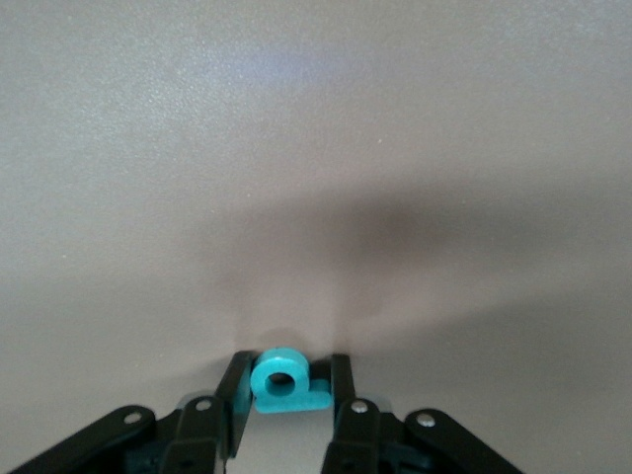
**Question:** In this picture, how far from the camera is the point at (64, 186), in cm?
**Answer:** 15 cm

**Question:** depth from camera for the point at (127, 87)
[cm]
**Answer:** 14 cm

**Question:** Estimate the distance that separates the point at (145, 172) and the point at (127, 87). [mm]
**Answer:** 31 mm

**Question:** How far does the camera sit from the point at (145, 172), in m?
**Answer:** 0.14 m

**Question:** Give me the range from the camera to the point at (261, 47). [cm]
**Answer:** 13 cm

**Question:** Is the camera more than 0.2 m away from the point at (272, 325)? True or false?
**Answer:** false

